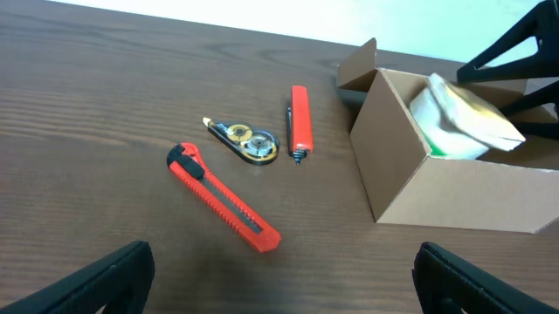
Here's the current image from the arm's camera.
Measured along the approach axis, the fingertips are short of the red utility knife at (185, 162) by 17.6 centimeters.
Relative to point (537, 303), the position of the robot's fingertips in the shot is higher.
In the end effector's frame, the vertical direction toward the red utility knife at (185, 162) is down.
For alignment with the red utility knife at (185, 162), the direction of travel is left.
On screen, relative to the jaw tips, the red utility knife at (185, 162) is higher.
